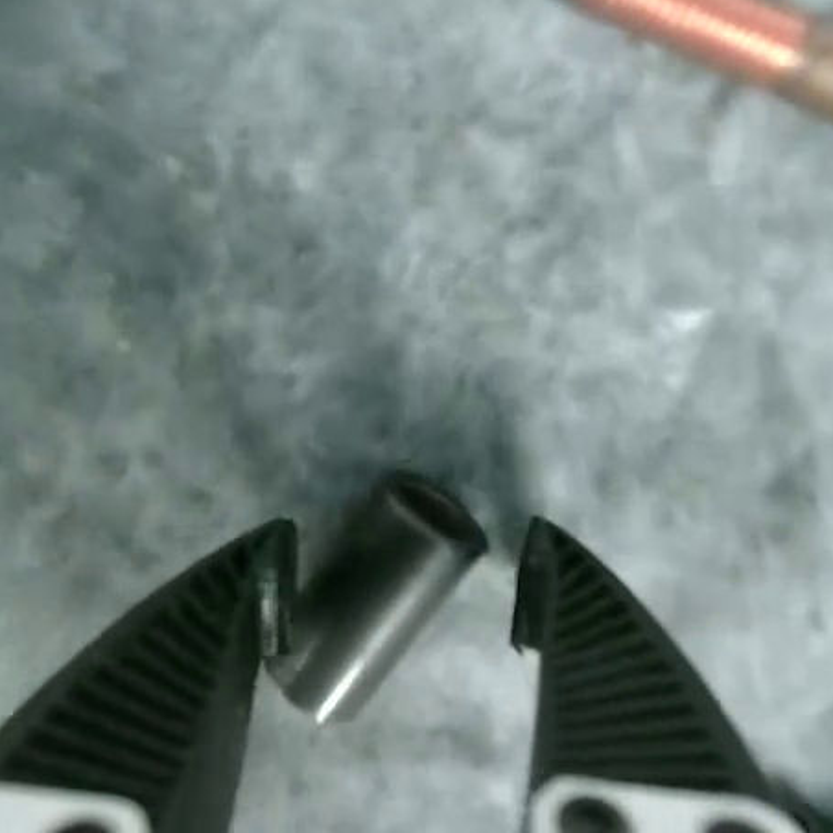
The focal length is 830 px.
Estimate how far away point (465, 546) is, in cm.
11.5
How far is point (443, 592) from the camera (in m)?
0.117
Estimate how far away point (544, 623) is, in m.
0.102
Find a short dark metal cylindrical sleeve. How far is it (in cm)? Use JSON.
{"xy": [376, 609], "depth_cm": 11.6}
